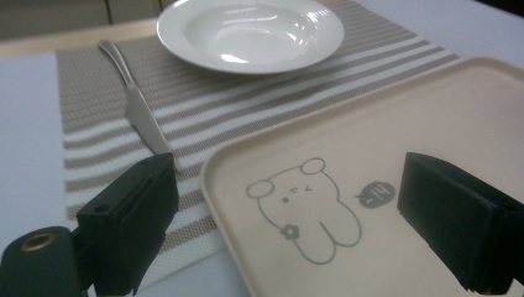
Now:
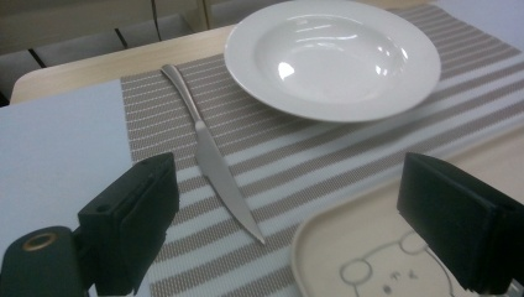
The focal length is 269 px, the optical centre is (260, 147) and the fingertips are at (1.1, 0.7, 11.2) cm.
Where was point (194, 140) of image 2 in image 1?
[125, 98]
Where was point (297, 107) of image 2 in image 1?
[221, 65]
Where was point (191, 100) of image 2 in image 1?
[126, 68]
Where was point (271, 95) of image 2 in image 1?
[198, 58]
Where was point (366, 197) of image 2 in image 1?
[275, 133]
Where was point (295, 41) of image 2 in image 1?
[226, 22]
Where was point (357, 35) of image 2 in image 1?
[278, 15]
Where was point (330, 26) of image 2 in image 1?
[255, 9]
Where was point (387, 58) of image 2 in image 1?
[302, 31]
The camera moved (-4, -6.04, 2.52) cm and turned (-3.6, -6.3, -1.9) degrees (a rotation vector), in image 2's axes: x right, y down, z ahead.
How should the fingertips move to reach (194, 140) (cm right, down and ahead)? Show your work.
Match in image 1: (125, 98)
Lens distortion: small
Corrected for the turn = (125, 98) rotated by (3.6, 6.3, 1.9) degrees = (161, 79)
Disparity in y = 79 - 140 = -61 px
Pixels from centre = 79 - 147 = -68 px
Depth = (focal length * move down - pixels from centre * move ahead) / disparity = (269 * (-6.04) - (-68) * 2.52) / (-61) = (-1624.76 - (-171.36)) / (-61) = -1453.4 / (-61) = 23.8 cm
Right of the camera = (x - centre x) * depth / focal length = (194 - 260) * 23.8 / 269 = -5.8 cm
Down from the camera = (y - centre y) * depth / focal length = (140 - 147) * 23.8 / 269 = -0.6 cm
Offset = (right, down, depth) - fingertips = (-5.8, -0.6, 23.8) - (1.1, 0.7, 11.2) = (-6.9, -1.3, 12.6) cm
Between the fingers? no
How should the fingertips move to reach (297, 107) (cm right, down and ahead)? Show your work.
Match in image 1: (221, 65)
Lens distortion: small
Corrected for the turn = (221, 65) rotated by (3.6, 6.3, 1.9) degrees = (253, 46)
Disparity in y = 46 - 107 = -61 px
Pixels from centre = 46 - 147 = -101 px
Depth = (focal length * move down - pixels from centre * move ahead) / disparity = (269 * (-6.04) - (-101) * 2.52) / (-61) = (-1624.76 - (-254.52)) / (-61) = -1370.24 / (-61) = 22.5 cm
Right of the camera = (x - centre x) * depth / focal length = (297 - 260) * 22.5 / 269 = 3.1 cm
Down from the camera = (y - centre y) * depth / focal length = (107 - 147) * 22.5 / 269 = -3.3 cm
Offset = (right, down, depth) - fingertips = (3.1, -3.3, 22.5) - (1.1, 0.7, 11.2) = (2.0, -4.0, 11.3) cm
Between the fingers? no
